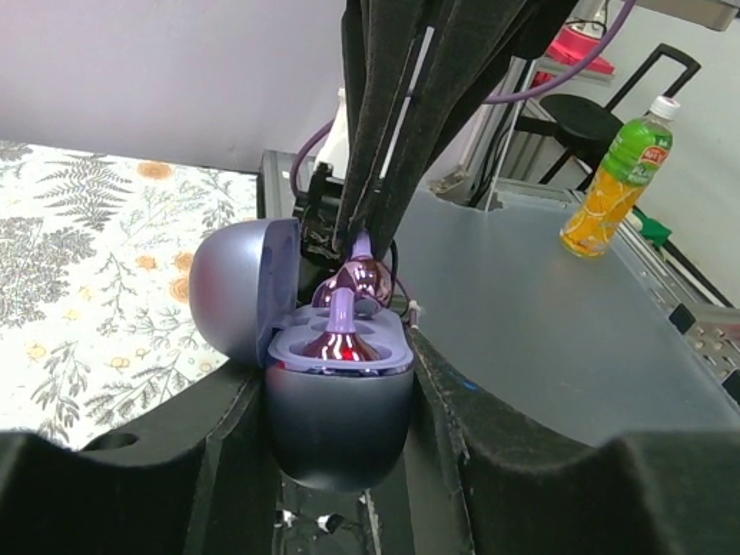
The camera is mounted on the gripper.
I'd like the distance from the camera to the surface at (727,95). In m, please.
2.237 metres
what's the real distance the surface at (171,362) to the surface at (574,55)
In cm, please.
125.8 centimetres
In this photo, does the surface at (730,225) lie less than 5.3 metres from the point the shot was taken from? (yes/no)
Yes
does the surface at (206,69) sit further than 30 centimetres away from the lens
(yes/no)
Yes
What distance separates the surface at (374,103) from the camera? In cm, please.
12.2 centimetres
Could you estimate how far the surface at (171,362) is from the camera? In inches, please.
18.0 inches
